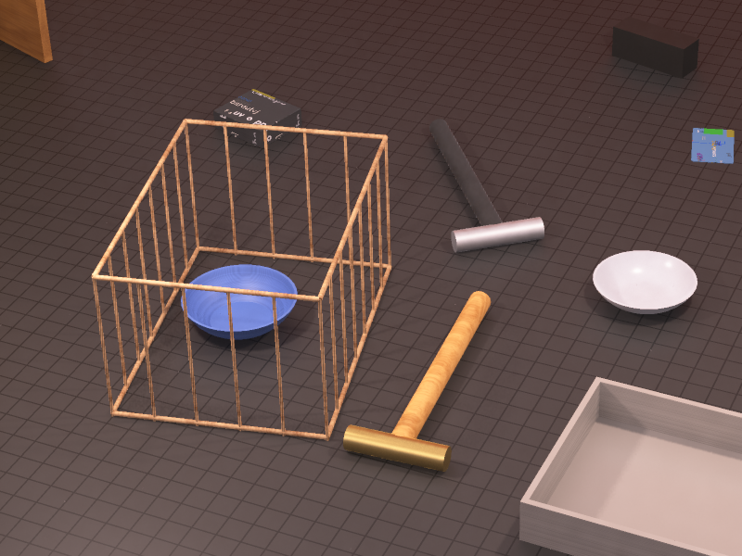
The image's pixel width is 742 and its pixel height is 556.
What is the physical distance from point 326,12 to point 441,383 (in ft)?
3.116

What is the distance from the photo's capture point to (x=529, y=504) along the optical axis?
1.823 meters

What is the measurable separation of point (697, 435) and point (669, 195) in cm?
48.9

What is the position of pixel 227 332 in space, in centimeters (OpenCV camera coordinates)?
(-16.0, 6.0, 209.9)

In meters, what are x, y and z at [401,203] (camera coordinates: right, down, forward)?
(0.038, -0.094, 2.373)

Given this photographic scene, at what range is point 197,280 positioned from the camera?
85.95 inches

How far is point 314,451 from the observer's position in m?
1.975

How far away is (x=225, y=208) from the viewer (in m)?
2.375

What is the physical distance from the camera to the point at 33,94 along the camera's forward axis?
263.7 centimetres

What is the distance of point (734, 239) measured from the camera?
228.2 centimetres

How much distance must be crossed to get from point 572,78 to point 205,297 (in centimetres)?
71.5

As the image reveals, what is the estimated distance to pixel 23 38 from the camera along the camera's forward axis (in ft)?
8.932

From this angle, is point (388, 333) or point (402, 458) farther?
point (388, 333)

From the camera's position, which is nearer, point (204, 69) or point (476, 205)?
point (476, 205)

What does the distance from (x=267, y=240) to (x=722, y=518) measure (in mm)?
711

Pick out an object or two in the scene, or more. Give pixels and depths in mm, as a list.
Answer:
- bowl [645,282]: 2206 mm

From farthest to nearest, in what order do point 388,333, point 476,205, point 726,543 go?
point 476,205
point 388,333
point 726,543

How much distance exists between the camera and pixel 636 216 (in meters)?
2.331
